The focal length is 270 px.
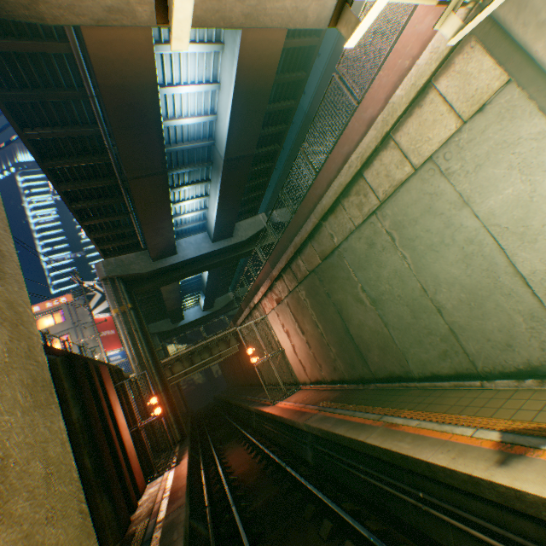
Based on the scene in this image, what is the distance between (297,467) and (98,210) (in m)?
18.3

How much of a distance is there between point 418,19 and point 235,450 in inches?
740

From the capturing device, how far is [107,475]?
884cm

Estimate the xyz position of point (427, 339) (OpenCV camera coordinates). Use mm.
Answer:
(4119, 1781, 7262)

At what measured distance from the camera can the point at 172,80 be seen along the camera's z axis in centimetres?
1246

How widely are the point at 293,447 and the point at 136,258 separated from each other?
1909 cm

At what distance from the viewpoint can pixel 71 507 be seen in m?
2.70

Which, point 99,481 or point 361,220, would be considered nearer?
point 361,220

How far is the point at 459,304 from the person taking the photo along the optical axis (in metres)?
6.15

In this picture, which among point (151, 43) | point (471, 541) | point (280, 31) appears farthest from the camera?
point (280, 31)

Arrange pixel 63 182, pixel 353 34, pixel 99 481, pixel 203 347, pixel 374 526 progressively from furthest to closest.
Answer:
pixel 203 347 → pixel 63 182 → pixel 99 481 → pixel 374 526 → pixel 353 34

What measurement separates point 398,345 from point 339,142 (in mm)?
6243

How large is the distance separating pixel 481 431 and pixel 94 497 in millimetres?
10539

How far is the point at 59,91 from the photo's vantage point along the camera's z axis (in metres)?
10.8

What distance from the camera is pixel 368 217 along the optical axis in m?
7.57

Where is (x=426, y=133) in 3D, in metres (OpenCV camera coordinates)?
(3.07, -2.80, 5.48)

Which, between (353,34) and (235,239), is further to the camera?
(235,239)

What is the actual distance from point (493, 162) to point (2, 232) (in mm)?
7564

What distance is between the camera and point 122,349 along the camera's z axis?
108 ft

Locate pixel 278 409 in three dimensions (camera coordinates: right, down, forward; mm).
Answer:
(288, 7060, 14164)

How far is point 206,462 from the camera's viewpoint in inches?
663

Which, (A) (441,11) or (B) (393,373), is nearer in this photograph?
(A) (441,11)

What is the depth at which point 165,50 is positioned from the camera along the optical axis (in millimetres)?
10961
